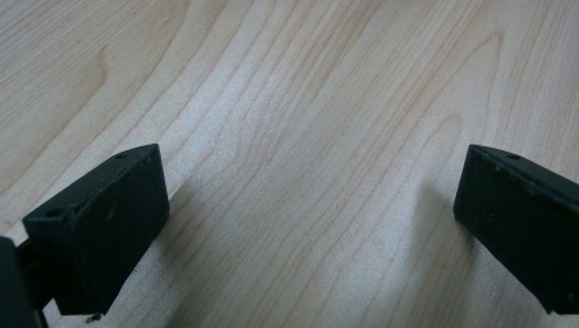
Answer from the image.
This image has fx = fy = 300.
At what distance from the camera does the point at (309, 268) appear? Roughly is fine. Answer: 9 centimeters.
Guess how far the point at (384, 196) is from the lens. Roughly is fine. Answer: 10 centimeters.
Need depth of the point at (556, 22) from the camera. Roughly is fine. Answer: 13 centimeters.
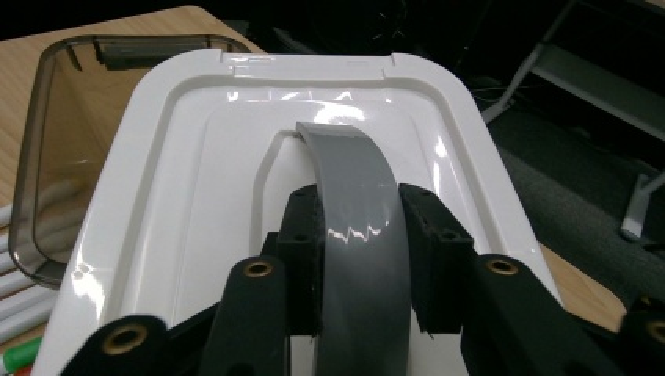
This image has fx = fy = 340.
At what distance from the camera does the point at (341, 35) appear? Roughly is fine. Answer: 163 centimeters.
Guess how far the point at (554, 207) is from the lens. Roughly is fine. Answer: 142 centimeters.
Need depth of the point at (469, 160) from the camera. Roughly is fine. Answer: 17 centimeters.
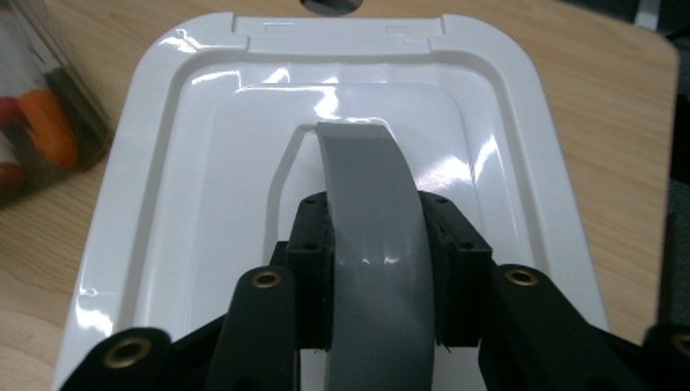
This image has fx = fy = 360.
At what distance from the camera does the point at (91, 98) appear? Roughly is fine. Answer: 21 centimeters.
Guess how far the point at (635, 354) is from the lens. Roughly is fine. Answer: 6 centimeters.
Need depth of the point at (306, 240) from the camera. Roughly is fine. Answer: 8 centimeters.
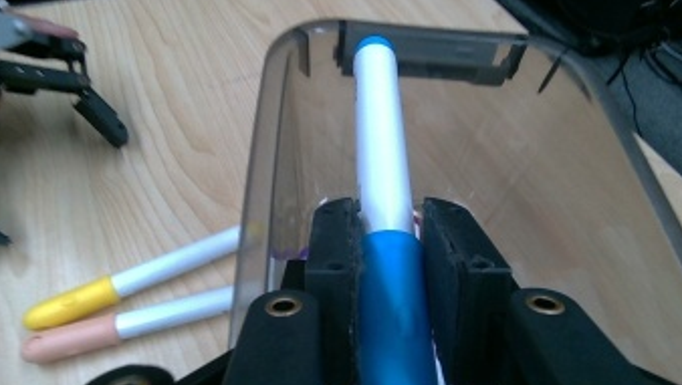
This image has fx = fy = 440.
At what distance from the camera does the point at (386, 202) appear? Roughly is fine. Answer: 11 centimeters.
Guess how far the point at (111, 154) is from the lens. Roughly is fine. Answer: 32 centimeters.
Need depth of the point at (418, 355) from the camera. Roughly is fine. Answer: 8 centimeters.
